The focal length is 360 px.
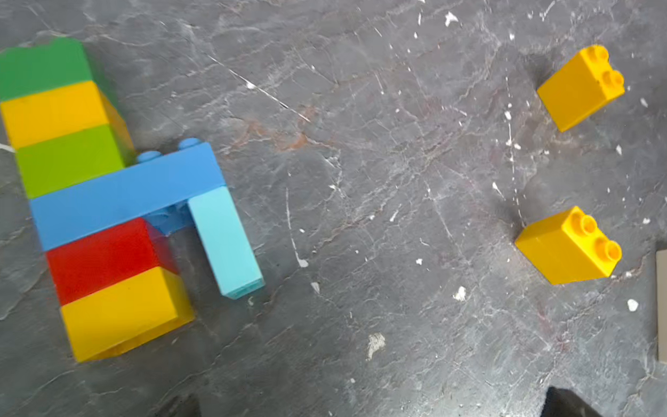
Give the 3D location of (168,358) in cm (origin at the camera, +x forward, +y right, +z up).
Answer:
(15.8, -6.9, -5.9)

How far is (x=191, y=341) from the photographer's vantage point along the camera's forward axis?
0.529 feet

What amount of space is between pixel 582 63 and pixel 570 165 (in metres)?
0.06

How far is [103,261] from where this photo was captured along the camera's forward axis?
0.448 ft

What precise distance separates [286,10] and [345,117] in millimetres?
71

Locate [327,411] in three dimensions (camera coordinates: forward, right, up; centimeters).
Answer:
(15.9, -0.2, -8.5)

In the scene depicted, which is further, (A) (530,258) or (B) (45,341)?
(A) (530,258)

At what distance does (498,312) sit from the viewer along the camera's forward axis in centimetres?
18.1

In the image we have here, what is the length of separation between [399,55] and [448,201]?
0.09 m

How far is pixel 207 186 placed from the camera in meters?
0.15

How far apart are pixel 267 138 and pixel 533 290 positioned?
0.537ft

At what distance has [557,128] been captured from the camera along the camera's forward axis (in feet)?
0.72

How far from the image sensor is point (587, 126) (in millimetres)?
225

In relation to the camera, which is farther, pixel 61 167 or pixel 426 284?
pixel 426 284

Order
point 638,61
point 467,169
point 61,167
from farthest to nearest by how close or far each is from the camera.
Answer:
point 638,61 → point 467,169 → point 61,167

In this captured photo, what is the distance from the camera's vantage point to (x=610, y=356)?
7.18 inches

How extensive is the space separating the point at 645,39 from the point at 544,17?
0.09 m

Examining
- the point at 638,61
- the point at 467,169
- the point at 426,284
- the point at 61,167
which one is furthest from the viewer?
the point at 638,61

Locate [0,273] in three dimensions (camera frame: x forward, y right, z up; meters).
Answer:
(0.160, -0.133, -0.025)

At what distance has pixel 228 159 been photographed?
186 mm

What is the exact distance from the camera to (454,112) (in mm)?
212

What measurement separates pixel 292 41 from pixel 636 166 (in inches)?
9.30

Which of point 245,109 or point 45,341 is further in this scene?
point 245,109
